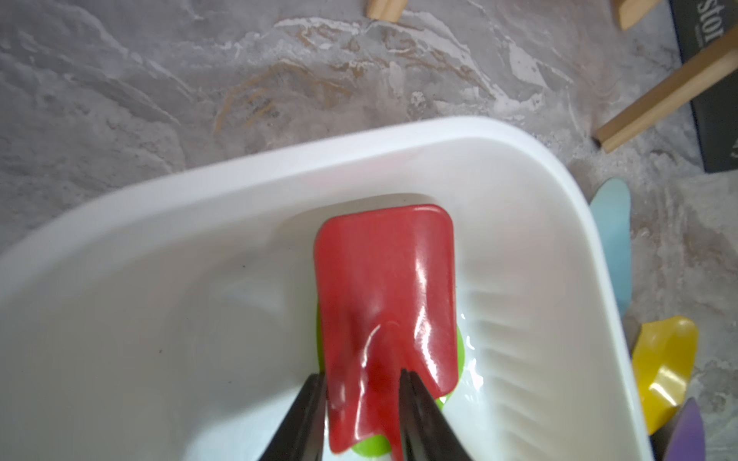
Question: Give me the range from the camera to point (502, 344). (in mm)
Answer: 127 millimeters

Question: Give me the range from the camera to point (248, 116). (in mm)
Answer: 111 millimeters

Question: Give me the range from the camera to point (630, 159). (in mm)
Answer: 201 millimeters

Question: Give me the range from the camera to point (517, 166). (in mm)
Answer: 83 millimeters

